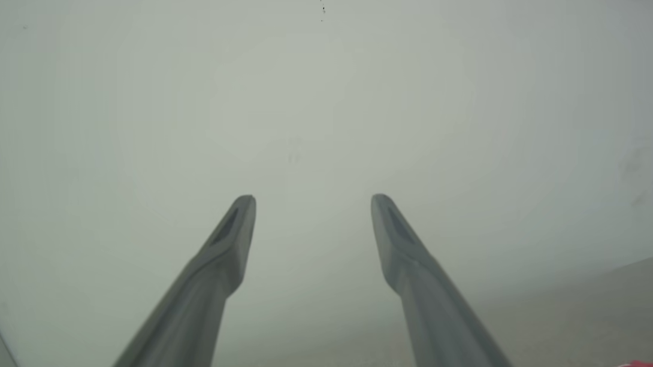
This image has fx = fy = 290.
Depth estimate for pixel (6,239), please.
51.2 centimeters, roughly.
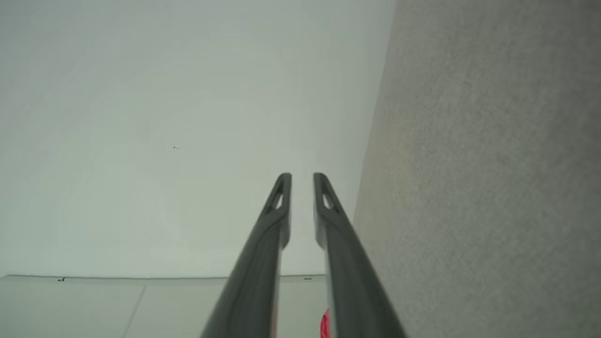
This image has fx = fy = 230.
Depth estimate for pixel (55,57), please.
52.1 centimeters, roughly.
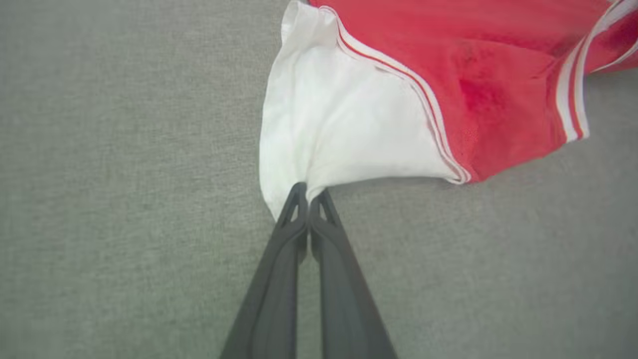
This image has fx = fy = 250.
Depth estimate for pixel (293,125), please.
14.6 centimeters, roughly.
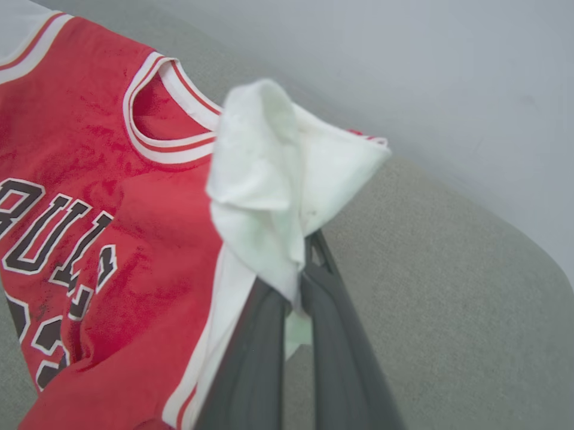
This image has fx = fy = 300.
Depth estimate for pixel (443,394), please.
25.4 centimeters, roughly.
